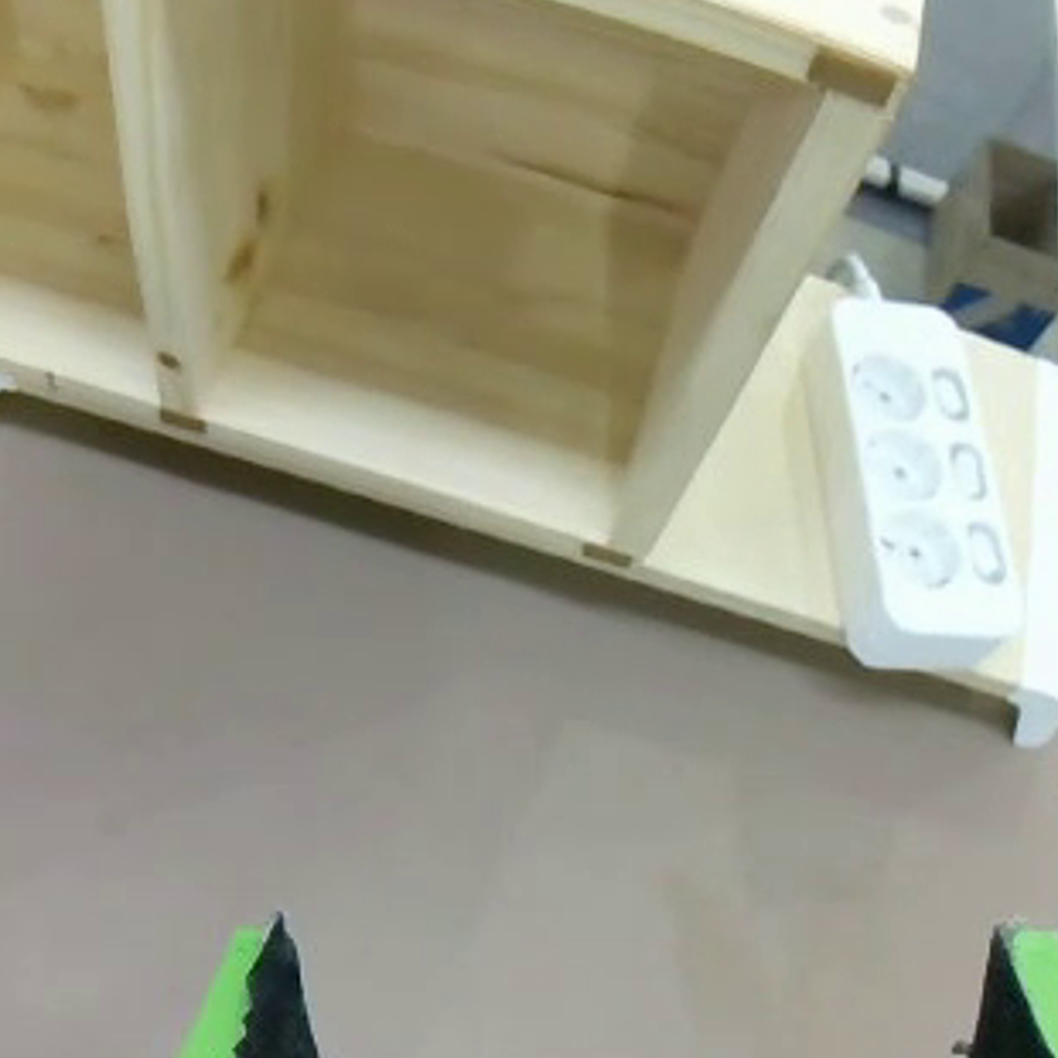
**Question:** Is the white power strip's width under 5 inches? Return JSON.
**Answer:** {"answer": true}

